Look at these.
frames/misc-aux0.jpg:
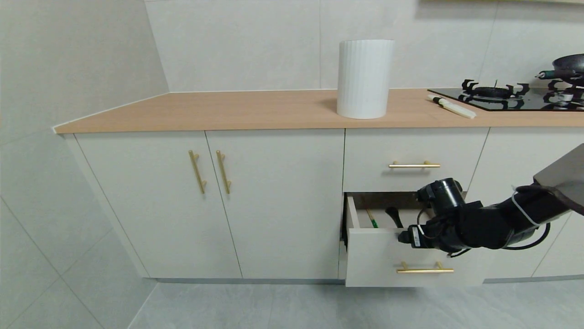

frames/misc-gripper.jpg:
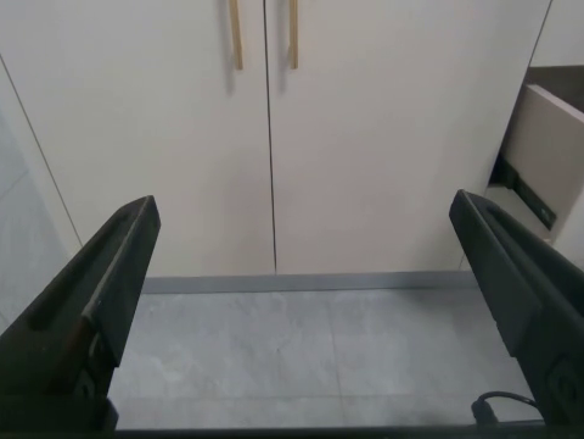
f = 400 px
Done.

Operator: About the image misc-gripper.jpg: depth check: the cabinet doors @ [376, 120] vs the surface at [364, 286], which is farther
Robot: the surface at [364, 286]
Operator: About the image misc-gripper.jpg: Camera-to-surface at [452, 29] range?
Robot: roughly 0.60 metres
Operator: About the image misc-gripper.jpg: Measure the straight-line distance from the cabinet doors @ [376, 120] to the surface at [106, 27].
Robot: roughly 0.45 metres
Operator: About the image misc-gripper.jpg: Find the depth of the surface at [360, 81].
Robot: roughly 0.65 metres
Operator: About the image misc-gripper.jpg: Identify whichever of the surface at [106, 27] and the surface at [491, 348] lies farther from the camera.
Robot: the surface at [491, 348]
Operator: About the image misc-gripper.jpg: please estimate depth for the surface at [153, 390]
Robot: roughly 0.82 metres
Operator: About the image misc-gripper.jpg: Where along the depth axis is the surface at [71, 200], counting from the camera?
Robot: roughly 0.78 metres
